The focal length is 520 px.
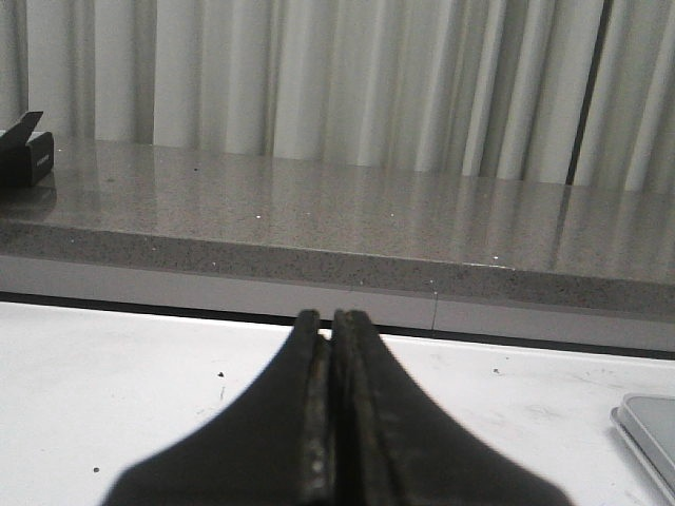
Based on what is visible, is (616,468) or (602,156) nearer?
(616,468)

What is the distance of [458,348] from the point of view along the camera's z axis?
0.586 metres

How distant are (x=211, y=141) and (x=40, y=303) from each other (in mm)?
636

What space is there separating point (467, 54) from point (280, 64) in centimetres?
38.2

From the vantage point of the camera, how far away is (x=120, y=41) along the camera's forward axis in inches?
42.72

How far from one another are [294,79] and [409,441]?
1.086 m

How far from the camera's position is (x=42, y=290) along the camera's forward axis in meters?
0.605

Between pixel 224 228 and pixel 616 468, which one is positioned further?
pixel 224 228

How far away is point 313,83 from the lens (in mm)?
1096

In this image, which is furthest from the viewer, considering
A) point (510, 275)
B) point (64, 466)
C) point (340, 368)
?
point (510, 275)

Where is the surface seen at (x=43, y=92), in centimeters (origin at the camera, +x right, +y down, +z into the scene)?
(-61.8, -28.8, 109.5)

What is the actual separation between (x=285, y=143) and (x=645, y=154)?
2.476ft

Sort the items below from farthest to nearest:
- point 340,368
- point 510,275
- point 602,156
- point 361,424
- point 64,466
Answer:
1. point 602,156
2. point 510,275
3. point 64,466
4. point 340,368
5. point 361,424

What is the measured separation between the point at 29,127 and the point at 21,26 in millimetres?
481

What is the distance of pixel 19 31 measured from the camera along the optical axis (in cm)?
105.7

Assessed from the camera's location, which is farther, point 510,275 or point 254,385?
point 510,275

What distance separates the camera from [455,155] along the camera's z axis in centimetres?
113.1

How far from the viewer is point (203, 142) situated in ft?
3.852

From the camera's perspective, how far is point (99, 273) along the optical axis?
1.954ft

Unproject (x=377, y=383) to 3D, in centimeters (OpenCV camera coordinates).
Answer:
(0.6, 2.5, 8.6)

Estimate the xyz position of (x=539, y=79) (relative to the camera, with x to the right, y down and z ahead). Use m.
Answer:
(0.401, -0.299, 1.038)

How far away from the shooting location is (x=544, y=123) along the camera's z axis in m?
1.058

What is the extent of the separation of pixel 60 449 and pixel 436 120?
35.52 inches
